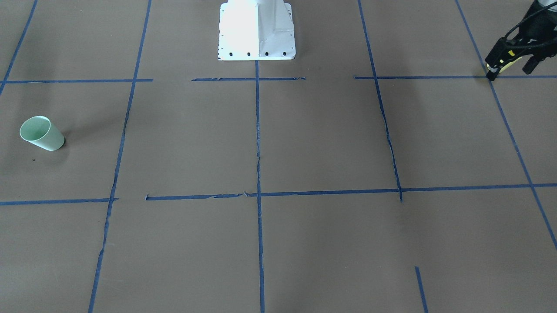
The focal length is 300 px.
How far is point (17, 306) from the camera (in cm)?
70.0
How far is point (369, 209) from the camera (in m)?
0.827
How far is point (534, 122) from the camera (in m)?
0.972
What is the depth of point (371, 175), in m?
0.871
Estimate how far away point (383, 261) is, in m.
0.776
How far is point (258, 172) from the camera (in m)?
0.858
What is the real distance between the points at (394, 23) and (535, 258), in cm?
87.4
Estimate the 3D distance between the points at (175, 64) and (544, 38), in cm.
96.9
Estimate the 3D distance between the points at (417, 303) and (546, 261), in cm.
37.7
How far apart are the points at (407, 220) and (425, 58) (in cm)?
60.7
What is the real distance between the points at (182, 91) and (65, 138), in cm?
35.7
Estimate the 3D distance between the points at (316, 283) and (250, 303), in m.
0.167
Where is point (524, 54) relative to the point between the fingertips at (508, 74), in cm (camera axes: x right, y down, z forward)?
-1.1, -2.7, -6.2
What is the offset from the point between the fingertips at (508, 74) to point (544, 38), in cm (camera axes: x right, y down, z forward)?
-1.8, -3.8, -11.8
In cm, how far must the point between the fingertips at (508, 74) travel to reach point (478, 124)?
28.8
